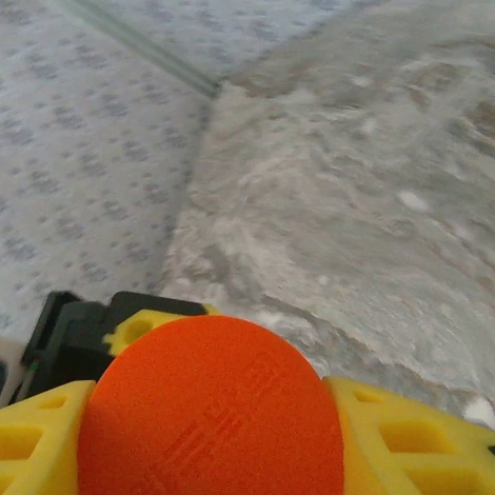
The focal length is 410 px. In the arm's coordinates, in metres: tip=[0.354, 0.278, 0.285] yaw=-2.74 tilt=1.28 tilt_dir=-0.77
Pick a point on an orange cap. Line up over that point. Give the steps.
Orange cap: pixel (210, 409)
Spot straight below the gripper: (208, 402)
Offset right in the image ≈ 0.016 m
Offset up in the image ≈ -0.007 m
Image right, in the arm's axes = (cos(yaw), sin(yaw)) = (cos(-2.74), sin(-2.74)) = (-0.920, -0.391)
Image up, in the arm's axes = (-sin(yaw), cos(yaw)) = (0.391, -0.920)
Move = offset right × image right + offset up × image up = 0.016 × (-0.920, -0.391) + (-0.007) × (0.391, -0.920) = (-0.017, 0.000) m
Target = tip + move = (0.354, 0.278) + (-0.017, 0.000) = (0.337, 0.278) m
Length of the move = √((-0.017)² + 0.000²) = 0.017 m
Lined up already (within 0.02 m)? 0.017 < 0.02, so yes
